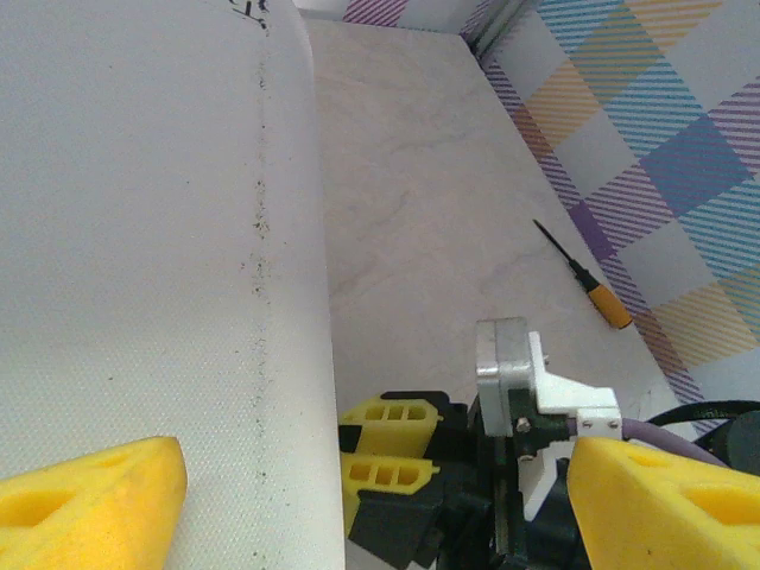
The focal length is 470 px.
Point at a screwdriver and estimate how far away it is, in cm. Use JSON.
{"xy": [606, 302], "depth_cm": 53.4}
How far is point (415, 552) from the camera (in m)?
0.22
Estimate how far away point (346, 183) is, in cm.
45.1
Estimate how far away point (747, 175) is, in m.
0.51
